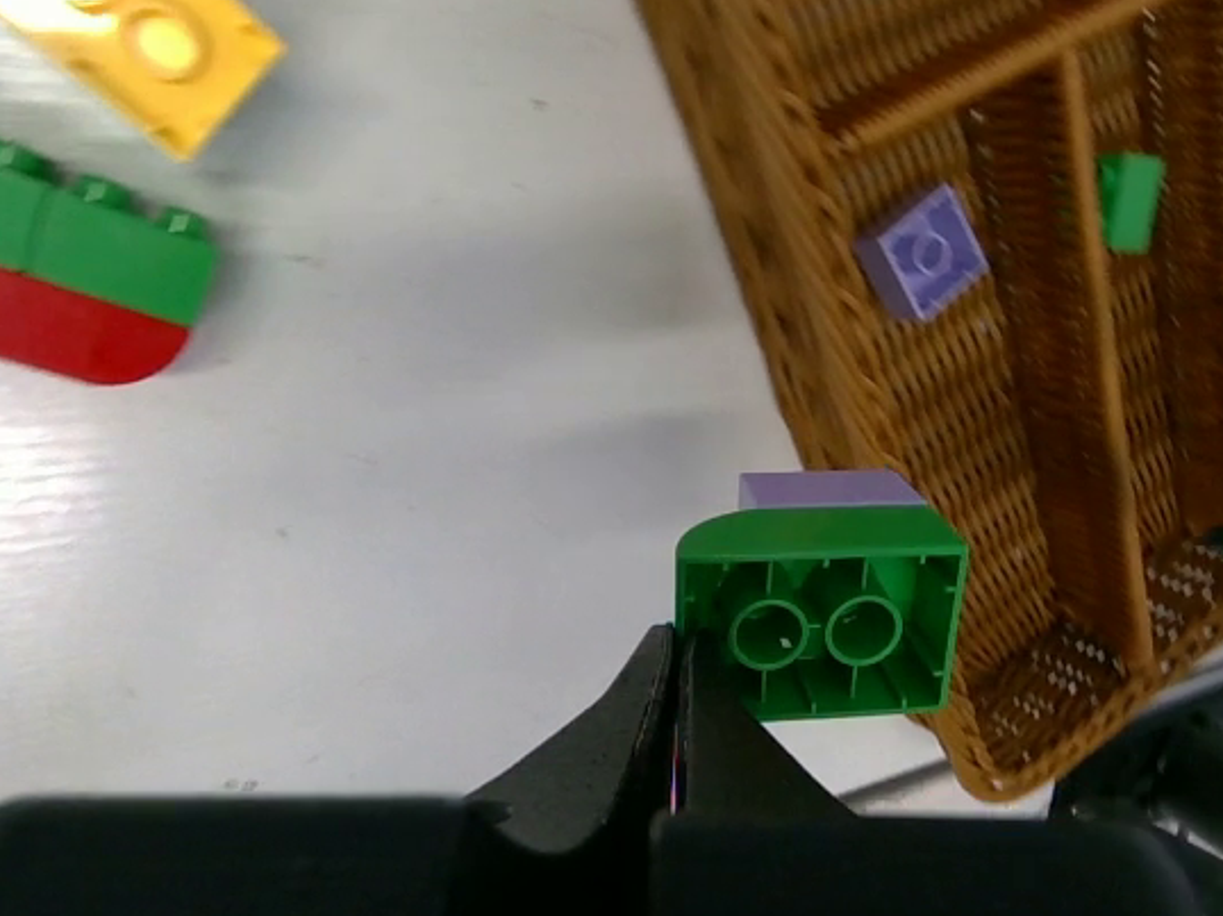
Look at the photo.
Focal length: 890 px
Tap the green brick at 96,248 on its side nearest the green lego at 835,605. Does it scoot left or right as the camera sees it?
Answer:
Left.
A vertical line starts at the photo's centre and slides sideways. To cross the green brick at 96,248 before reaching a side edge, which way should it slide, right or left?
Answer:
Left.
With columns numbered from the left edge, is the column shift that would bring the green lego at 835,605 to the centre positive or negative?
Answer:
Negative.
